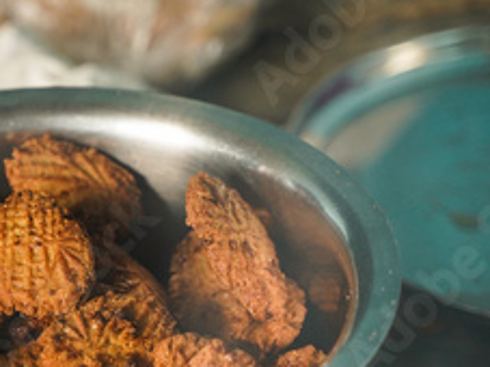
<question>Confirm or deny: the golden brown fried snack at (238, 266) is wider than 1 inch. Return a boolean.</question>
<answer>True</answer>
<question>How far back from the lens is the golden brown fried snack at (238, 266)? A rough figure will do. Don't use digits.</question>
<answer>Twenty inches.</answer>
